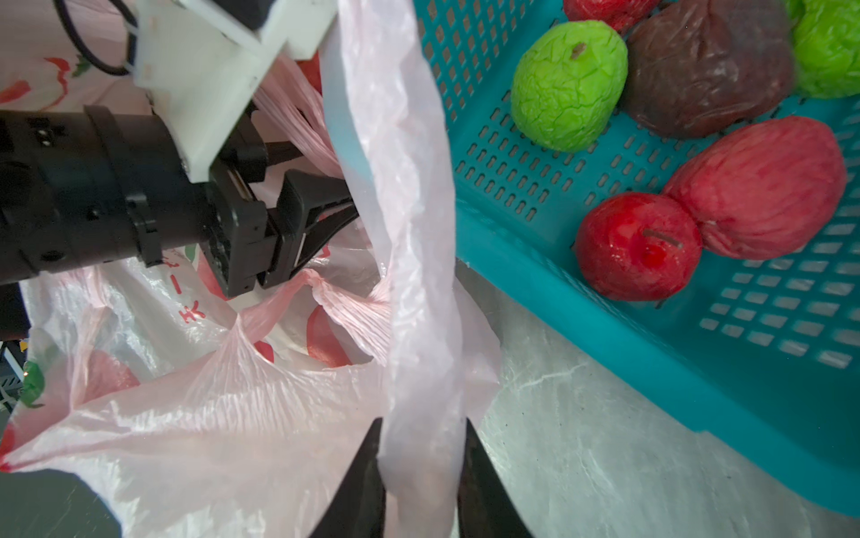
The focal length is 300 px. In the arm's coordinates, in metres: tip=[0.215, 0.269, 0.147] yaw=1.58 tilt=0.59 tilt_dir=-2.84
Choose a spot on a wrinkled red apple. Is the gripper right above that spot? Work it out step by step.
Wrinkled red apple: pixel (759, 191)
Where the gripper would land: (423, 436)
Gap right in the picture ≈ 0.157 m
Gap up in the picture ≈ 0.091 m
Picture right, in the arm's axes = (cos(yaw), sin(yaw)) = (cos(1.58), sin(1.58)) = (-0.009, 1.000)
Picture up, in the arm's axes = (-sin(yaw), cos(yaw)) = (-1.000, -0.009)
Move = gap right × picture right + gap up × picture up = 0.157 × (-0.009, 1.000) + 0.091 × (-1.000, -0.009) = (-0.092, 0.156) m
Target = tip + move = (0.215, 0.269) + (-0.092, 0.156) = (0.123, 0.425) m
Distance to move = √((-0.092)² + 0.156²) = 0.181 m
Lined up (within 0.02 m)? 0.181 ≥ 0.02, so no
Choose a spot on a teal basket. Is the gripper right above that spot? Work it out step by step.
Teal basket: pixel (741, 353)
Where the gripper would land: (423, 436)
Gap right in the picture ≈ 0.154 m
Gap up in the picture ≈ 0.014 m
Picture right, in the arm's axes = (cos(yaw), sin(yaw)) = (cos(1.58), sin(1.58)) = (-0.009, 1.000)
Picture up, in the arm's axes = (-sin(yaw), cos(yaw)) = (-1.000, -0.009)
Move = gap right × picture right + gap up × picture up = 0.154 × (-0.009, 1.000) + 0.014 × (-1.000, -0.009) = (-0.015, 0.154) m
Target = tip + move = (0.215, 0.269) + (-0.015, 0.154) = (0.200, 0.423) m
Distance to move = √((-0.015)² + 0.154²) = 0.155 m
Lined up (within 0.02 m)? 0.155 ≥ 0.02, so no
